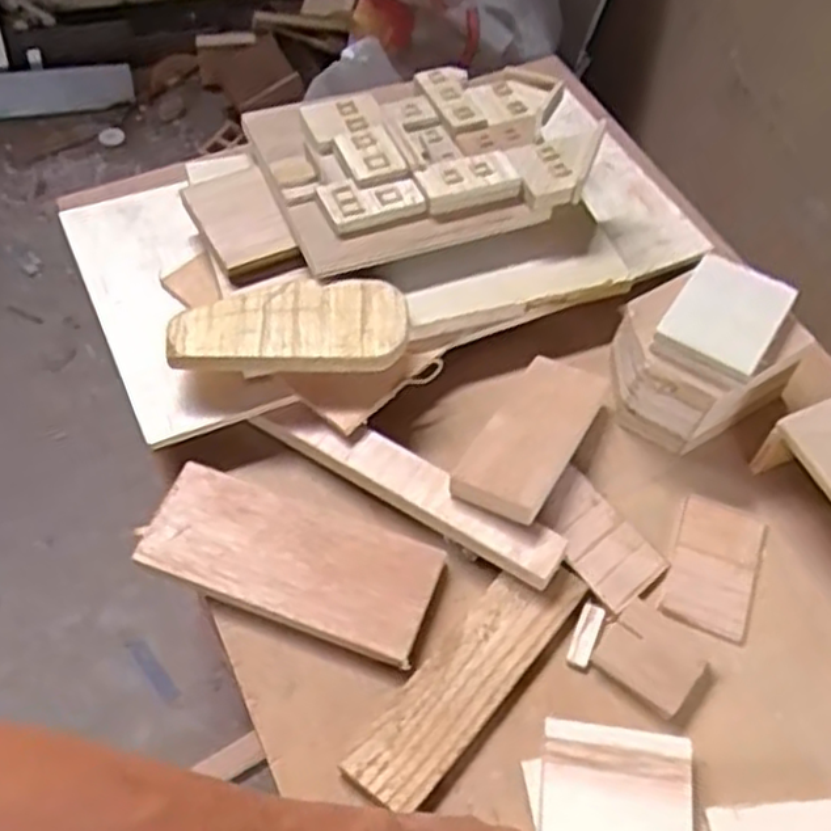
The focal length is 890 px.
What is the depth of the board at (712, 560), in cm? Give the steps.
Edge pixels: (730, 506), (697, 628)
True size ≈ 8.8 cm
Apparent size = √((730 − 697)² + (628 − 506)²) = 126 px
Depth = focal length × true size ÷ apparent size = 890 × 8.8 ÷ 126 = 62.2 cm
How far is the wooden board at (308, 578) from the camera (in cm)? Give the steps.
Edge pixels: (157, 510), (426, 611)
True size ≈ 19.4 cm
Apparent size = √((426 − 157)² + (611 − 510)²) = 287 px
Depth = focal length × true size ÷ apparent size = 890 × 19.4 ÷ 287 = 60.2 cm
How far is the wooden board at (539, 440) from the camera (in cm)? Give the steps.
Edge pixels: (569, 364), (483, 510)
True size ≈ 12.3 cm
Apparent size = √((569 − 483)² + (510 − 364)²) = 169 px
Depth = focal length × true size ÷ apparent size = 890 × 12.3 ÷ 169 = 64.8 cm
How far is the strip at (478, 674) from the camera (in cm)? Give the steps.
Edge pixels: (562, 568), (373, 800)
True size ≈ 19.0 cm
Apparent size = √((562 − 373)² + (800 − 568)²) = 299 px
Depth = focal length × true size ÷ apparent size = 890 × 19.0 ÷ 299 = 56.6 cm
